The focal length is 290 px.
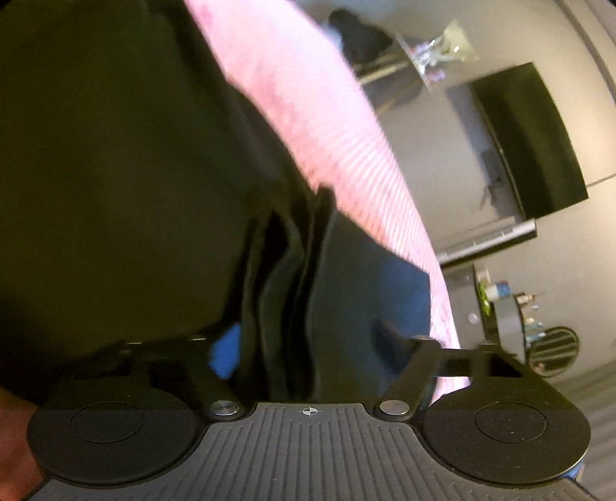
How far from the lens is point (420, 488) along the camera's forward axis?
0.038m

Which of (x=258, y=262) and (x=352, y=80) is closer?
(x=258, y=262)

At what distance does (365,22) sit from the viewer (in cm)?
162.3

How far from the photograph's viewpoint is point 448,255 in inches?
71.93

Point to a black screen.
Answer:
[531, 142]

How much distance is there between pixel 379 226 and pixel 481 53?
6.662ft

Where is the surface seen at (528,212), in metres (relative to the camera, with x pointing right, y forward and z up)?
(1.531, 1.581, 0.335)

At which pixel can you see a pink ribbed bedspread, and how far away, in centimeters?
(308, 96), 33.8 centimeters

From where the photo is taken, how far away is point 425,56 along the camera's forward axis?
4.322 ft

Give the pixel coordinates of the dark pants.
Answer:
(115, 173)

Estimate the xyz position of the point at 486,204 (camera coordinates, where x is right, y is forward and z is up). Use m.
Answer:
(1.266, 1.764, 0.402)

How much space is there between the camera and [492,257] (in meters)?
1.792

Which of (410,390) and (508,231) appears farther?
(508,231)

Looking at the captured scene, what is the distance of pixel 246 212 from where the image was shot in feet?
0.580

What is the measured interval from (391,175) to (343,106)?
0.164 m

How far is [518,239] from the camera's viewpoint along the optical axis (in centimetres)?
148.0

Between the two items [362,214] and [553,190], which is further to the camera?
[553,190]

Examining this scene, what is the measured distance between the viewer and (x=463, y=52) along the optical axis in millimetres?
1296

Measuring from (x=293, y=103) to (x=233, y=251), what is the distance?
22.3 cm

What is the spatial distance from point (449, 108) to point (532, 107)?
628 millimetres
